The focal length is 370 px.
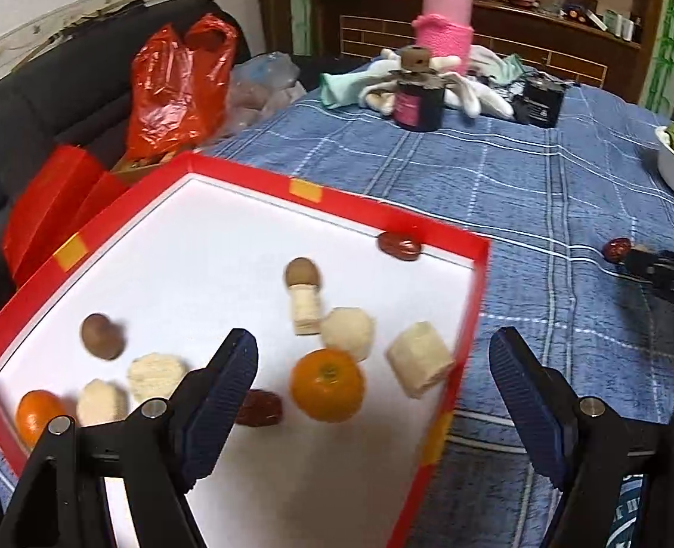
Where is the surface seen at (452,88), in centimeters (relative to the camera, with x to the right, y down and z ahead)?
(13.5, -22.0, 38.2)

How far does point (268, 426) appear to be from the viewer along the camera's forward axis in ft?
0.547

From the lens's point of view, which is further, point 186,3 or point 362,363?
point 186,3

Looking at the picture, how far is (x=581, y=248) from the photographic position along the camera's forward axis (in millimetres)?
243

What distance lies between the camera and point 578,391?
16.9cm

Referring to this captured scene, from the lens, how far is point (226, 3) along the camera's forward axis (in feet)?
4.213

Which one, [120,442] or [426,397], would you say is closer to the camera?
[120,442]

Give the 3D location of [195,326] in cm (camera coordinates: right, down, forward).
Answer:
(-8.4, 3.2, 20.5)

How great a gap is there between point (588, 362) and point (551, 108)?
0.346m

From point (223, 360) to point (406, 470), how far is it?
0.108m

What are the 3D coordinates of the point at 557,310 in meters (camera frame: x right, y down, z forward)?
(0.140, 0.027, 0.206)

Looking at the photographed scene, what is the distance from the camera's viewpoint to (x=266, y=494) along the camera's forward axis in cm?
14.4

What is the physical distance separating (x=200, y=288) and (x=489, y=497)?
20.2 centimetres

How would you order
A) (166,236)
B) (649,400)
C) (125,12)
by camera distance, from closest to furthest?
(649,400) → (166,236) → (125,12)

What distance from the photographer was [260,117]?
88.5 centimetres

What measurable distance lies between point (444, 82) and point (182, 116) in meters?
0.625

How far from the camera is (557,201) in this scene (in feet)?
0.919

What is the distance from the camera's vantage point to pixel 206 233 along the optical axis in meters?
0.260

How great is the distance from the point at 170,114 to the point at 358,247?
70.5cm

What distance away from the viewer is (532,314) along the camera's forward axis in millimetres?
207

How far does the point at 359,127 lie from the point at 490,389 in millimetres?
303

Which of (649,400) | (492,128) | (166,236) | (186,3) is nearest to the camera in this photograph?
(649,400)

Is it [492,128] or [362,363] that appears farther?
[492,128]
